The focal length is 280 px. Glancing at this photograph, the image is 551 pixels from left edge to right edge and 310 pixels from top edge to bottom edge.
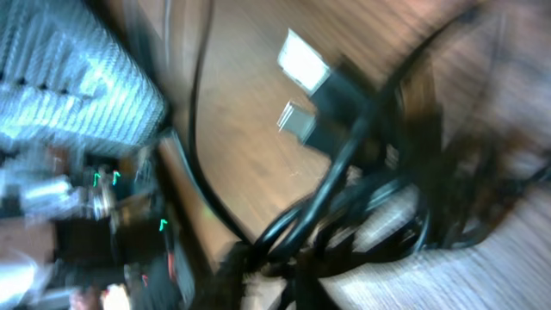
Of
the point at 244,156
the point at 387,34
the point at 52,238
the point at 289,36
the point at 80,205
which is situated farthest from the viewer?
the point at 80,205

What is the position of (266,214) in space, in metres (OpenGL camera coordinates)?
(-0.006, -0.051, -0.235)

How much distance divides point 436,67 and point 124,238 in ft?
1.221

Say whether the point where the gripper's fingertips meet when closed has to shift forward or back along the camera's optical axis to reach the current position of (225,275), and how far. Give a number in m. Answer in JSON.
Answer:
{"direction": "back", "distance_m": 0.027}

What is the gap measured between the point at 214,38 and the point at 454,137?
8.88 inches

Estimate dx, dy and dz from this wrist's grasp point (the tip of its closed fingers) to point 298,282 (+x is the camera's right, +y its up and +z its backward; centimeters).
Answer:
(0.6, 0.5, 3.0)

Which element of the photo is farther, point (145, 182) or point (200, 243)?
point (145, 182)

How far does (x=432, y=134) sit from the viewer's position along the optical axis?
115 mm

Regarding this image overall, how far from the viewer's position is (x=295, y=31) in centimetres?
17.8

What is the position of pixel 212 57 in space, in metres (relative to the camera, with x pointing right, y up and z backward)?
(-0.060, 0.096, -0.276)

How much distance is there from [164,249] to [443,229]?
0.348m

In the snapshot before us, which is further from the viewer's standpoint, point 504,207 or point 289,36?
point 289,36

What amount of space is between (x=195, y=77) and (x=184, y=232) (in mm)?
207

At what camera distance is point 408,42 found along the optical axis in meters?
0.123

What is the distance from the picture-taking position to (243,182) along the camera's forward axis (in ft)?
0.851

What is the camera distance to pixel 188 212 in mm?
399

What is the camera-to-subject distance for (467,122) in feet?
0.357

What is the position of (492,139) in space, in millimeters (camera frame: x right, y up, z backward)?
(82, 5, -103)

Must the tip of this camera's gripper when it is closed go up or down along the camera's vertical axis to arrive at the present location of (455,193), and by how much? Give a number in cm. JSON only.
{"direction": "up", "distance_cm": 1.9}

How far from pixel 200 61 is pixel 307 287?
0.284 m

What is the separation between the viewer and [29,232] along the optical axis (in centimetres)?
28.2

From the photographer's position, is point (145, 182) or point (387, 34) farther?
point (145, 182)

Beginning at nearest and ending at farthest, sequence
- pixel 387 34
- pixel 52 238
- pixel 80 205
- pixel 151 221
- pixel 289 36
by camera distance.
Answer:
pixel 387 34, pixel 289 36, pixel 52 238, pixel 80 205, pixel 151 221

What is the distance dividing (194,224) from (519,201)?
0.360m

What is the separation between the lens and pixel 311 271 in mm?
70

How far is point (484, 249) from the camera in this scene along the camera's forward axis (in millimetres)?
110

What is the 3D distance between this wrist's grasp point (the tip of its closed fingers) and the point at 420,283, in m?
0.086
